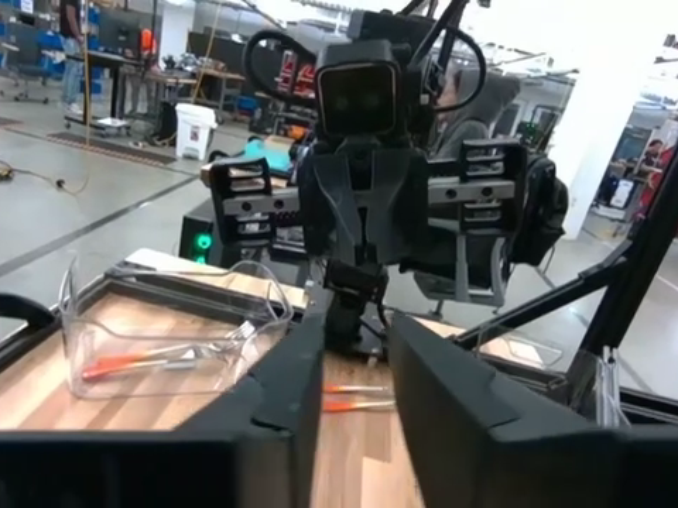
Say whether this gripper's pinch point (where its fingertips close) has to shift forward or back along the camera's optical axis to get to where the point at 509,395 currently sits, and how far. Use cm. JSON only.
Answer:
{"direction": "back", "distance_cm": 4.2}

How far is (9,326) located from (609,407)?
785mm

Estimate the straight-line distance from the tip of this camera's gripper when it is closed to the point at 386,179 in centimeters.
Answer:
15.5

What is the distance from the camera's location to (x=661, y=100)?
5.09 m

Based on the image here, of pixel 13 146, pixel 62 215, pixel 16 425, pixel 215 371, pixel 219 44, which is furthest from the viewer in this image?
pixel 219 44

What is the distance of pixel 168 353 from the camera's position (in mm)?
569

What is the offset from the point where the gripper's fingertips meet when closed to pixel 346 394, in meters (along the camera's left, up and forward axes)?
(-0.005, -0.163, 0.486)

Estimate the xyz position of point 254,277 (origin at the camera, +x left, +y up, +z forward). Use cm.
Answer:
(15.5, -4.3, 83.6)

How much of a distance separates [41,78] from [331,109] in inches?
255.02

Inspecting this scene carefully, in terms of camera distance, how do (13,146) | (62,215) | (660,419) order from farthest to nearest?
(13,146), (62,215), (660,419)

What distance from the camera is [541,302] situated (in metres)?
0.65

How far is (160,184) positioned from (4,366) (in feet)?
13.82

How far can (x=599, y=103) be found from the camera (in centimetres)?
473.2

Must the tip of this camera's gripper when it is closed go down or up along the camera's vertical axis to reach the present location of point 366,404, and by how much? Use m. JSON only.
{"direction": "down", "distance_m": 0.173}

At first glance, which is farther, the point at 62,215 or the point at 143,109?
the point at 143,109

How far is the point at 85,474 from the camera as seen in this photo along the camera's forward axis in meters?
0.03

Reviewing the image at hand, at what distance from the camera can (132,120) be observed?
5423mm

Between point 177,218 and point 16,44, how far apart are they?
3407 mm

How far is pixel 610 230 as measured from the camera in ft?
17.21

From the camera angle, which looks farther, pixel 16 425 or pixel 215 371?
pixel 215 371

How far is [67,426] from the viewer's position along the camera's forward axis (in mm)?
438

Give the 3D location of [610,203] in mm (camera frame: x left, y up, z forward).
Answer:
(-3137, 579, 5404)

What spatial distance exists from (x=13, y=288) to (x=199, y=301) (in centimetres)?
210.5

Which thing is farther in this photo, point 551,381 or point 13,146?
point 13,146

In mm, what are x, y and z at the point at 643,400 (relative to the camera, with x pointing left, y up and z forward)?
(-470, -226, 721)

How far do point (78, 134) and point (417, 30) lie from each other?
19.467ft

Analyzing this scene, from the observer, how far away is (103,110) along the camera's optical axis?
17.756 feet
